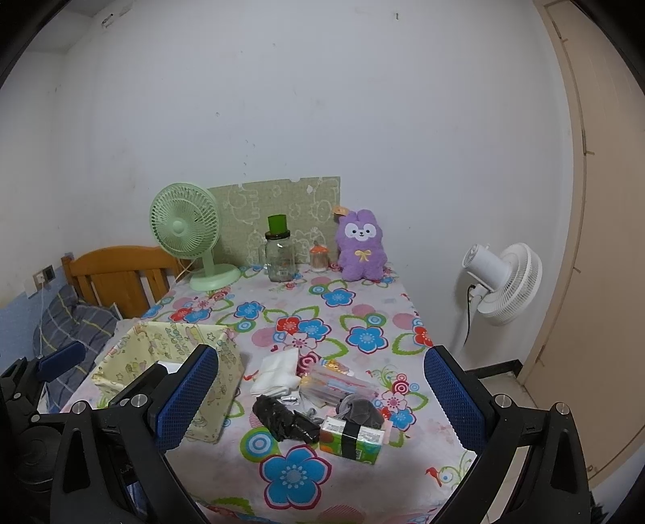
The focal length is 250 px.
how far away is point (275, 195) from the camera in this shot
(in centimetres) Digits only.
75.4

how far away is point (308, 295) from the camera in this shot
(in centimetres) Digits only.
63.8

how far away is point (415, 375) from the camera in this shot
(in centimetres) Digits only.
36.2

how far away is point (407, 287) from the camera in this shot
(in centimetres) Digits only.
86.6

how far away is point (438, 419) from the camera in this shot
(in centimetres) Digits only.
27.8

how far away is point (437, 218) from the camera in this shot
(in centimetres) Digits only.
76.1

